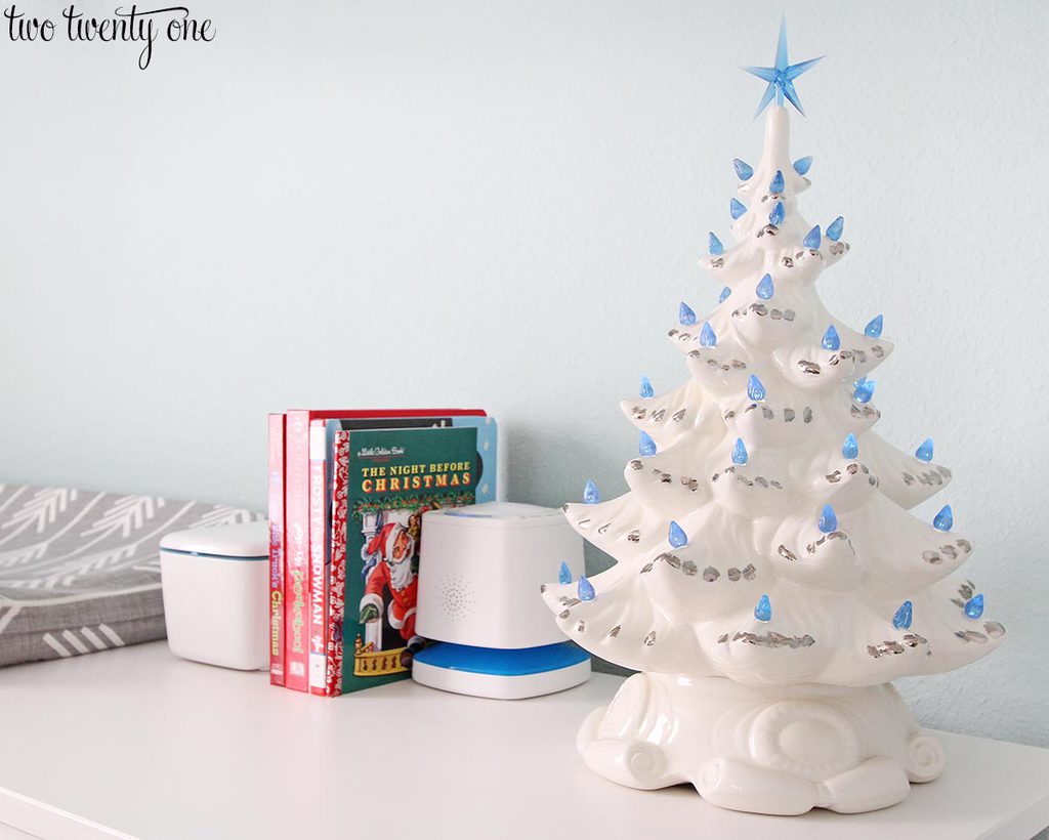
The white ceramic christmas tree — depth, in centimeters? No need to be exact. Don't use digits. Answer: one hundred five centimetres
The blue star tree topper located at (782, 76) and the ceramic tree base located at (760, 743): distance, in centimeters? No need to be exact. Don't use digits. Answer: forty-three centimetres
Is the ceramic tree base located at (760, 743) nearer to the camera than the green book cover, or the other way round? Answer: the ceramic tree base
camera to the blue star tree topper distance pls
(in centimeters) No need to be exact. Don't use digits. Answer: one hundred fifteen centimetres
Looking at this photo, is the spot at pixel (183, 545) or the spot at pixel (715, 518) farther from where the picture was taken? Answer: the spot at pixel (183, 545)
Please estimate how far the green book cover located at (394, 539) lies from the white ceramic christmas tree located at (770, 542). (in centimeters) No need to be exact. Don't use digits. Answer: thirty-seven centimetres
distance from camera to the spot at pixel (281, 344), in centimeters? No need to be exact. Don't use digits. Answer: one hundred sixty-four centimetres
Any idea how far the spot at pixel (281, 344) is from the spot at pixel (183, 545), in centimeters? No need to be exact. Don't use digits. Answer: thirty-two centimetres
